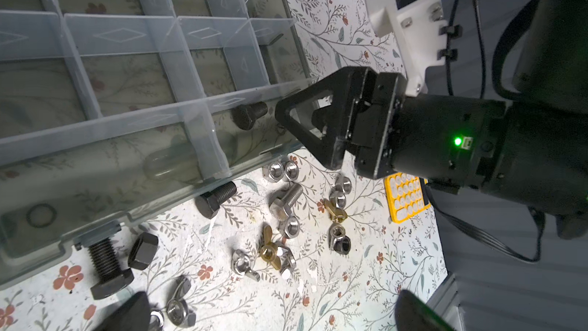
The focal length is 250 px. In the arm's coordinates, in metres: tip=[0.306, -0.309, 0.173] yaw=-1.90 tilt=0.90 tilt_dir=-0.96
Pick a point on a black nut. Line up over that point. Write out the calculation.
Black nut: pixel (143, 251)
Where the gripper would land: (161, 259)
Offset right in the picture ≈ -0.019 m
Offset up in the picture ≈ 0.009 m
Picture right, in the arm's axes = (cos(yaw), sin(yaw)) = (cos(-1.90), sin(-1.90)) = (-0.323, -0.946)
Picture up, in the arm's axes = (-sin(yaw), cos(yaw)) = (0.946, -0.323)
Move = offset right × picture right + offset up × picture up = -0.019 × (-0.323, -0.946) + 0.009 × (0.946, -0.323) = (0.015, 0.015) m
Goal = tip + move = (0.306, -0.309) + (0.015, 0.015) = (0.321, -0.294) m
Length of the move = √(0.015² + 0.015²) = 0.021 m
Lined up before the move (within 0.02 m)? 0.021 ≥ 0.02, so no
